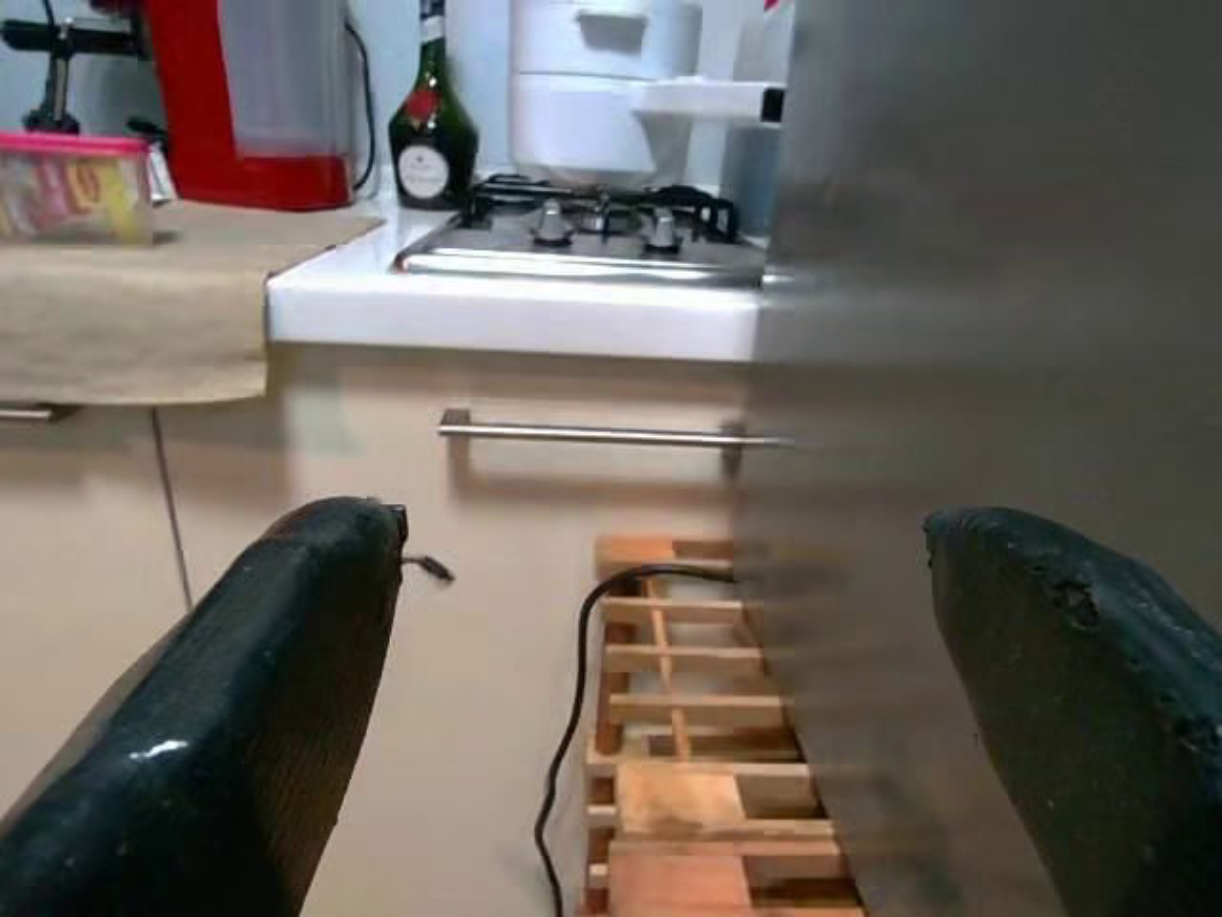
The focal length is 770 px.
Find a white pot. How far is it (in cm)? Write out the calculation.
Position in the image: (631, 39)
Edges: (512, 40), (699, 40)
Size in the image = 699 - 512 = 187 px
True size ≈ 17.3 cm
Distance = focal length × true size / size in the image = 770 × 17.3 / 187 = 71.2 cm
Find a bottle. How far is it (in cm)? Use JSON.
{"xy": [434, 138], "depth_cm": 81.1}
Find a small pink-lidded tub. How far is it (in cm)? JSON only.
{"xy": [69, 190], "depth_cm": 47.2}
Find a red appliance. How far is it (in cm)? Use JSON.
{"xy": [252, 71], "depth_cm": 69.5}
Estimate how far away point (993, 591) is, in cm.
8.5
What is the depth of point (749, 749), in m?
0.368
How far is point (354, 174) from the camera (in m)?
0.836
